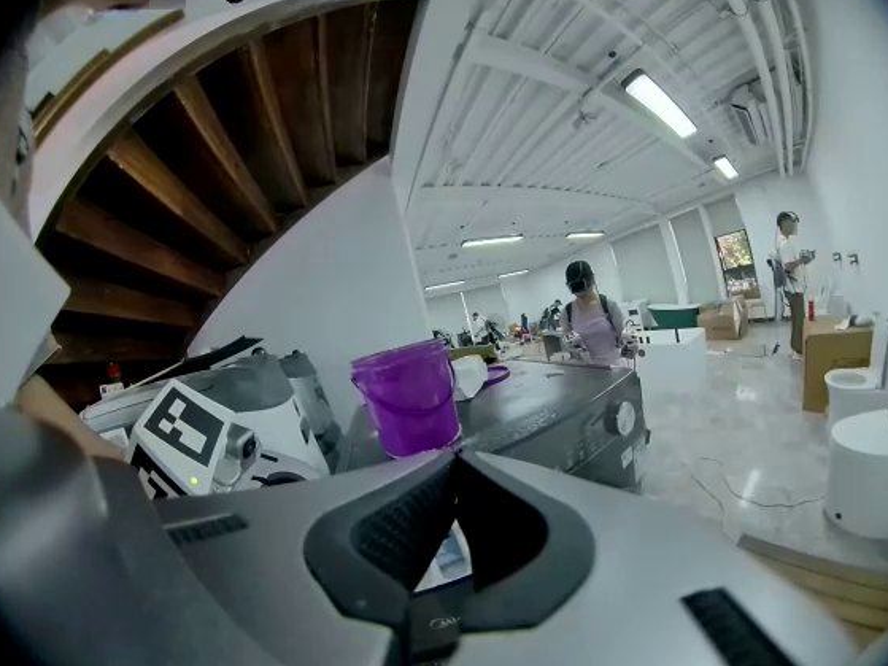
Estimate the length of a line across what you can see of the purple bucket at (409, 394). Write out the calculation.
Actual size ≈ 12.9 cm
Opposite edges: (371, 410), (452, 389)
Size in pixels = sqrt((452 - 371)^2 + (410 - 389)^2) = 84 px
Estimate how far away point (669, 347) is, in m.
2.179
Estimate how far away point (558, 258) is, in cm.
483.8
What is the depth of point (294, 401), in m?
0.585
